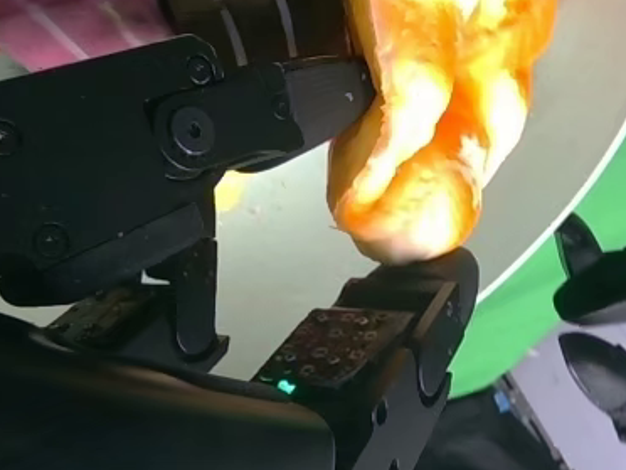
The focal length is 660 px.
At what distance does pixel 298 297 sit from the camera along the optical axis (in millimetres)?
236

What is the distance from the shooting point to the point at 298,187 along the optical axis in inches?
9.26

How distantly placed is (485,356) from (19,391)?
1.927 ft

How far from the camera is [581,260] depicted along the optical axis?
0.26 meters

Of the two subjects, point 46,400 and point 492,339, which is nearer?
point 46,400

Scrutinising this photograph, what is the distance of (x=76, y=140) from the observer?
7.6 centimetres

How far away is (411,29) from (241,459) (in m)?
0.08

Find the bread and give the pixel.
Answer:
(450, 21)

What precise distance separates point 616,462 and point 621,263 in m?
2.48

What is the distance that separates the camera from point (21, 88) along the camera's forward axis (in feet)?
0.24

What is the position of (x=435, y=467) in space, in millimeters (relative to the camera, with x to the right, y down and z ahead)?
(191, 363, 997)

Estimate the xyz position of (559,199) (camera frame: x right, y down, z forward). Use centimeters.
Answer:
(8.4, -1.2, 21.8)

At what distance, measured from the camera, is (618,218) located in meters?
0.49

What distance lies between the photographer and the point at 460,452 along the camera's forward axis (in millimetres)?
1030

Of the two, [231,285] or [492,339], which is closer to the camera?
[231,285]

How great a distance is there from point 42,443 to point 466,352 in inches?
21.46

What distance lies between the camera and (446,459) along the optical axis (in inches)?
39.97

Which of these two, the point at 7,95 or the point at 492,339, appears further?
the point at 492,339
